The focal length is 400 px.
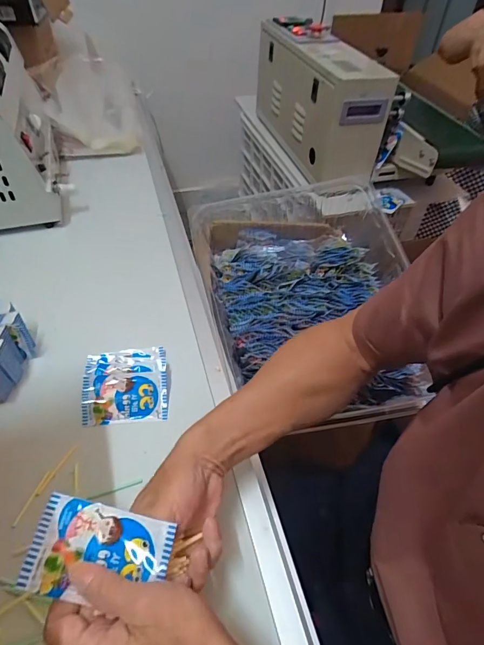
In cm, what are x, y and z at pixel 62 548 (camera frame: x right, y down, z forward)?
(-13.3, 16.8, 29.6)

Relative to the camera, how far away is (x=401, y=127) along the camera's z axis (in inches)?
37.81

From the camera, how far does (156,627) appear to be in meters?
0.256

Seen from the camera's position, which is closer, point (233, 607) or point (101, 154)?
point (233, 607)

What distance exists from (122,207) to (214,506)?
27.34 inches

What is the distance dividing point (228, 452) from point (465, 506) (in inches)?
7.89

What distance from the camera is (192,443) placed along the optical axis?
36.9 centimetres

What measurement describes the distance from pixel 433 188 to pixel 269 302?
0.686 metres

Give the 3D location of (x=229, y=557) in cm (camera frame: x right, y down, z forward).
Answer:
(-1.2, 23.3, 39.3)

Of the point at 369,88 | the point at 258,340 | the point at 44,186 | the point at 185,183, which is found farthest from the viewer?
the point at 185,183

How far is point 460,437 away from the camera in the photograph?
0.847 ft

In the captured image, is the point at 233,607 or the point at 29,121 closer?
the point at 233,607

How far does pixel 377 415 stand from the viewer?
1.855 ft

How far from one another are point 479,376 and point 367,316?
0.147m

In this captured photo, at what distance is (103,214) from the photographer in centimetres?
84.7

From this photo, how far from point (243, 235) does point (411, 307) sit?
0.602 metres

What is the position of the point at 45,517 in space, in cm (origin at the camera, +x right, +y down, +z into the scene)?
(-14.9, 14.8, 30.0)

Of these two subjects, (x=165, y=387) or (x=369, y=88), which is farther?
(x=369, y=88)

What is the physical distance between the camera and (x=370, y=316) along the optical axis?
399 mm

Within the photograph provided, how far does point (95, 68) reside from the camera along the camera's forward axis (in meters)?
1.333

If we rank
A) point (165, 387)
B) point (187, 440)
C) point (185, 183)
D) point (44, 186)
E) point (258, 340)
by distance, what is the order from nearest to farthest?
point (187, 440) → point (165, 387) → point (258, 340) → point (44, 186) → point (185, 183)

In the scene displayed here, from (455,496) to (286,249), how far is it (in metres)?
0.668

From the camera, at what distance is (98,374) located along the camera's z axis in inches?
20.10
